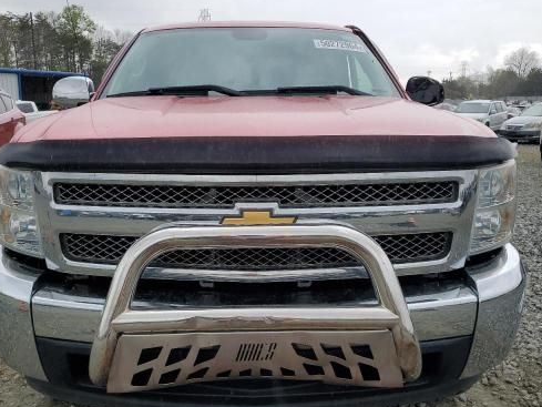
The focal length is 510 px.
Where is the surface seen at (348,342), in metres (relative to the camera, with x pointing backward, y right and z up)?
(-1.51, 0.23, -0.41)

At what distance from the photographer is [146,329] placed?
145 centimetres

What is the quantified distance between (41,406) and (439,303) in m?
1.94

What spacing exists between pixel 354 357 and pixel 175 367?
0.54 metres

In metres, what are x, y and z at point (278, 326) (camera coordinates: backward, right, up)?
(-1.46, 0.02, -0.36)

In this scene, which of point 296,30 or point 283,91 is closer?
point 283,91

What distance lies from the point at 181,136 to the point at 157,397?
0.89 meters

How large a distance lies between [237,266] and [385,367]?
56 centimetres

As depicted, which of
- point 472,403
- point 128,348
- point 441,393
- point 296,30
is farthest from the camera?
point 296,30

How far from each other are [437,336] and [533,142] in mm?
19902

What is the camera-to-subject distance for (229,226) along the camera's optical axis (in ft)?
4.99

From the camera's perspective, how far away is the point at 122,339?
57.4 inches

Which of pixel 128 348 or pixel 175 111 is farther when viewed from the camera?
pixel 175 111

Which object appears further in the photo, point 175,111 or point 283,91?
point 283,91

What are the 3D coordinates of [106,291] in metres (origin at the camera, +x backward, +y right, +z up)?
(-1.75, -0.57, -0.31)

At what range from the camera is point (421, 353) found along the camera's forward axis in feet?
5.58

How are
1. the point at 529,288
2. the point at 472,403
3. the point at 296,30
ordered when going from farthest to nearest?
the point at 529,288, the point at 296,30, the point at 472,403

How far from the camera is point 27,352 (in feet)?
5.72

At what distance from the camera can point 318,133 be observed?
1.70 m

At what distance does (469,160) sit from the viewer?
1750mm

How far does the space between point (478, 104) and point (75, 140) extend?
22.5 meters

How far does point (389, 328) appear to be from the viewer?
1497 mm

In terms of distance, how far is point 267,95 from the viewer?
258 centimetres
